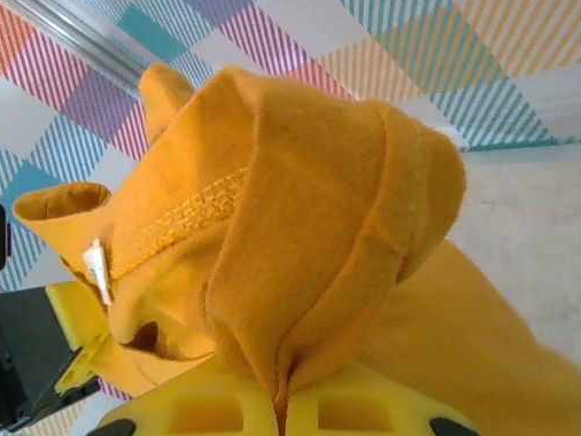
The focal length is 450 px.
From the lens, the point at (466, 104) is about 43.0 centimetres away.
The z-distance from the camera to the shirt at (291, 222) is 7.0 centimetres.
Looking through the camera, the point at (517, 238) is about 38.7 centimetres away.
The distance from the camera to the point at (574, 30) is 30.8 centimetres.
